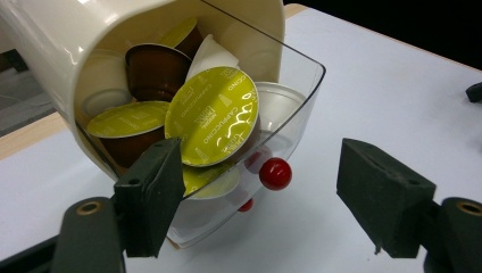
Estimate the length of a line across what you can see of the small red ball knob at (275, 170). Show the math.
Actual size ≈ 1.9 cm
Endpoints: (275, 158), (275, 190)
Size in pixels = 190 − 158 = 32 px
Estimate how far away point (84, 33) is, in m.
0.086
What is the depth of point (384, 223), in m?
0.072
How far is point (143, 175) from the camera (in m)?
0.069
